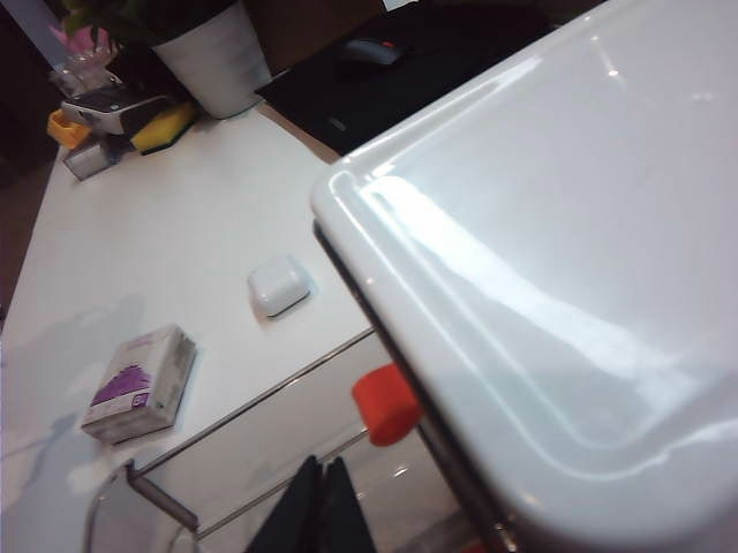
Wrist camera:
Would you say point x=72, y=145 lies more than 90 in from where the camera is?
Answer: No.
Depth to point x=464, y=186, please. (in inches) Round it.
Answer: ~5 in.
Now find how far point x=95, y=353 is from point x=466, y=439. (in inches) Round it.
Answer: ~18 in.
Is it the case that point x=486, y=135 is closer to the camera than point x=12, y=83?
Answer: Yes.
